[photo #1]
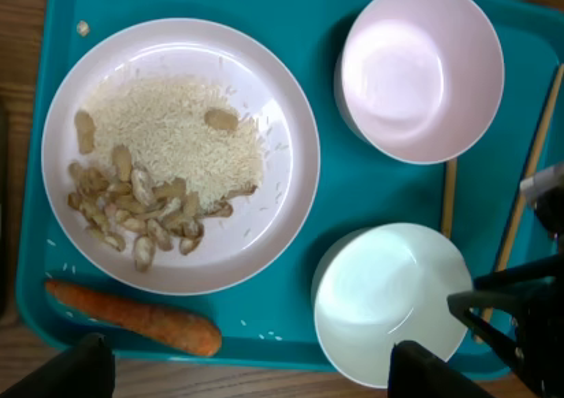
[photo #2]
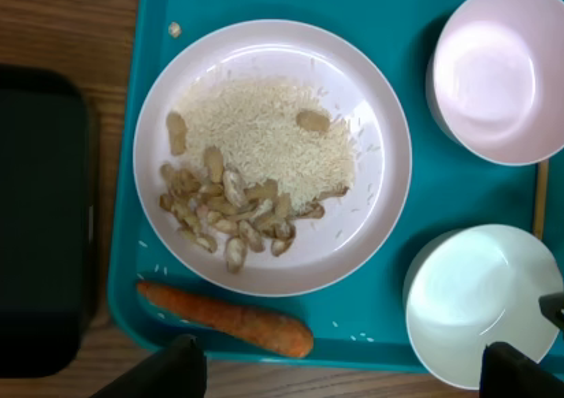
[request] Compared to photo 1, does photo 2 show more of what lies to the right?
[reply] no
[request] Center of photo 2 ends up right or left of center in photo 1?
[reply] left
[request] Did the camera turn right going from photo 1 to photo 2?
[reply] no
